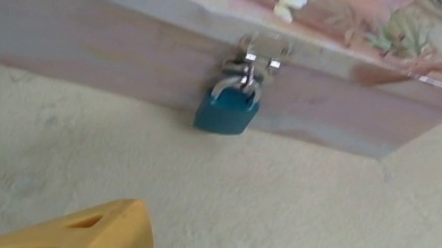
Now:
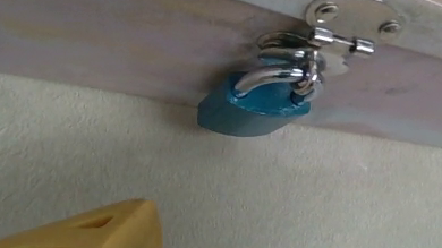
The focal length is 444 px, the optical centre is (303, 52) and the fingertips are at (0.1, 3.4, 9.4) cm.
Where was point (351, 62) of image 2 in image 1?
[273, 74]
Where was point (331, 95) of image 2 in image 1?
[276, 105]
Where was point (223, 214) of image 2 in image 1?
[214, 203]
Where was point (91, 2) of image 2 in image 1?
[135, 39]
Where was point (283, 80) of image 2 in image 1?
[235, 84]
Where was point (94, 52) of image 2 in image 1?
[134, 70]
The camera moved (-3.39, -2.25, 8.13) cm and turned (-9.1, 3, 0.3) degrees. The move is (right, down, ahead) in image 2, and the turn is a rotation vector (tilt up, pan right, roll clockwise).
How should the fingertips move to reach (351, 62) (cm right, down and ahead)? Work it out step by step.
In image 1: (273, 74)
Lens distortion: small
Without the rotation = (273, 74) rotated by (9.1, -3, -0.3) degrees = (249, 3)
Parallax in x = 249 - 351 = -102 px
Pixels from centre = 249 - 303 = -54 px
Depth = (focal length · move right - pixels from centre · move ahead) / parallax = (444 · (-3.39) - (-54) · 8.13) / (-102) = (-1505.16 - (-439.02)) / (-102) = -1066.14 / (-102) = 10.5 cm
Right of the camera = (x - centre x) · depth / focal length = (351 - 303) · 10.5 / 444 = 1.1 cm
Down from the camera = (y - centre y) · depth / focal length = (62 - 52) · 10.5 / 444 = 0.2 cm
Offset = (right, down, depth) - fingertips = (1.1, 0.2, 10.5) - (0.1, 3.4, 9.4) = (1.0, -3.2, 1.1) cm
Would closing now pinch that exact spot? no
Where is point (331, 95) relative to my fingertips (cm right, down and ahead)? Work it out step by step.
In image 1: (276, 105)
Lens distortion: small
Without the rotation = (276, 105) rotated by (9.1, -3, -0.3) degrees = (253, 34)
Parallax in x = 253 - 331 = -78 px
Pixels from centre = 253 - 303 = -50 px
Depth = (focal length · move right - pixels from centre · move ahead) / parallax = (444 · (-3.39) - (-50) · 8.13) / (-78) = (-1505.16 - (-406.5)) / (-78) = -1098.66 / (-78) = 14.1 cm
Right of the camera = (x - centre x) · depth / focal length = (331 - 303) · 14.1 / 444 = 0.9 cm
Down from the camera = (y - centre y) · depth / focal length = (95 - 52) · 14.1 / 444 = 1.4 cm
Offset = (right, down, depth) - fingertips = (0.9, 1.4, 14.1) - (0.1, 3.4, 9.4) = (0.8, -2.0, 4.7) cm
Would closing now pinch that exact spot? no
